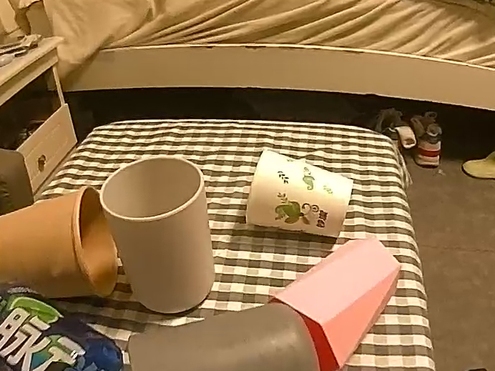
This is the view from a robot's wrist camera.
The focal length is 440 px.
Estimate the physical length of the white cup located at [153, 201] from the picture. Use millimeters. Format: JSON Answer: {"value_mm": 115}
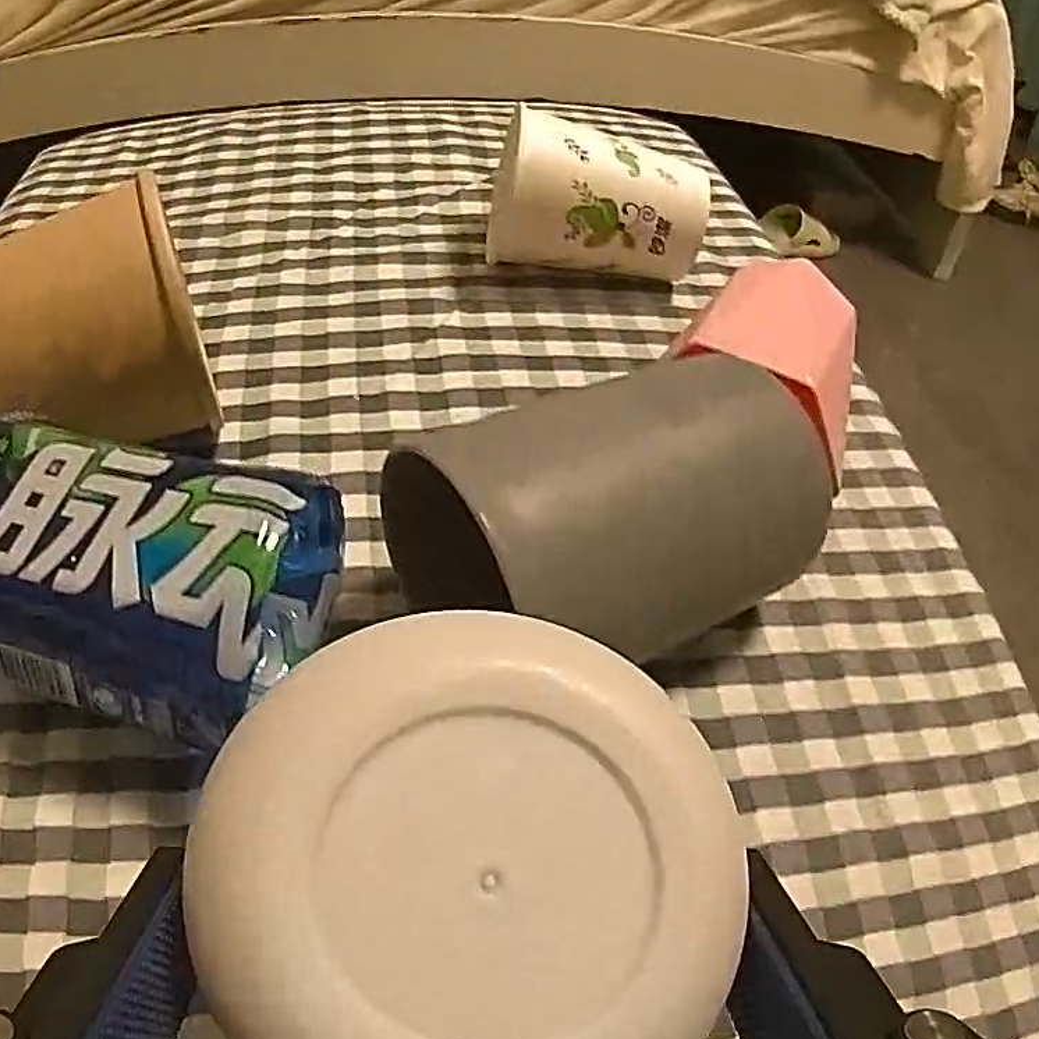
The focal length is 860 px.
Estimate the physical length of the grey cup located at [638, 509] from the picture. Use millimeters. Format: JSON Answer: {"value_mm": 115}
